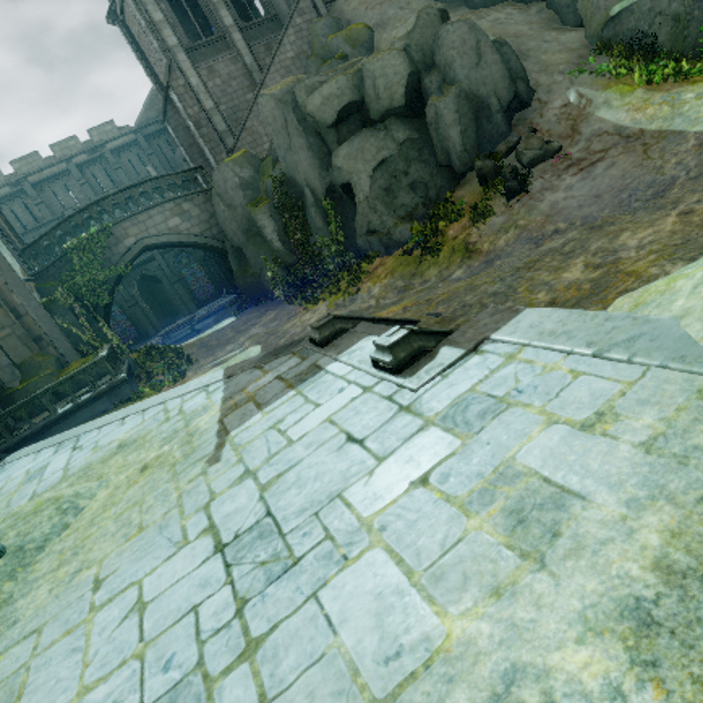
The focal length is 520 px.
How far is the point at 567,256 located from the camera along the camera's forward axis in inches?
377

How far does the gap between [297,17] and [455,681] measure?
31875mm

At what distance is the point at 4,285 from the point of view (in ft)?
69.2

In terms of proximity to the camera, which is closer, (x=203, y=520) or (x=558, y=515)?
(x=558, y=515)

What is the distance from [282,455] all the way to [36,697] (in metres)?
2.79

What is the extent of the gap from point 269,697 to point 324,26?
98.8ft

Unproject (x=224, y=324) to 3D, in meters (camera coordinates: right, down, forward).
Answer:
(-6.44, -1.46, 27.71)

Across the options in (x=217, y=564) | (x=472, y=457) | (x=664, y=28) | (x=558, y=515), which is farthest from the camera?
(x=664, y=28)

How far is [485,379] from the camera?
17.1 feet

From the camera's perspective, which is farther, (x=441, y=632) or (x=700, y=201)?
(x=700, y=201)

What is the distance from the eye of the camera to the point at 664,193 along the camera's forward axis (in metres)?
11.3

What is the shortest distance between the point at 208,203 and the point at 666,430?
26.4m

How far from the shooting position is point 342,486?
4.87 metres

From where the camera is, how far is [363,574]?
3721mm

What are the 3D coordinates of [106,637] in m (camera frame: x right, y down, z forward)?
(-2.04, 2.41, 4.80)

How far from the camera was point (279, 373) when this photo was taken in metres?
9.26

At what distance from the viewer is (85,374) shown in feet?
61.0

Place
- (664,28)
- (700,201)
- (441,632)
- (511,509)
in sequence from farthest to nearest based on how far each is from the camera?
(664,28)
(700,201)
(511,509)
(441,632)

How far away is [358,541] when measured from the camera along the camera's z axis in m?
4.07

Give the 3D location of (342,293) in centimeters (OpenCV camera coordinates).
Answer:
(-22, -204, 1813)

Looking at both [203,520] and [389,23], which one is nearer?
[203,520]

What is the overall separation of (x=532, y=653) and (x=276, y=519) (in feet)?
9.52

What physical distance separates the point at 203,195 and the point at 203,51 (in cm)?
893
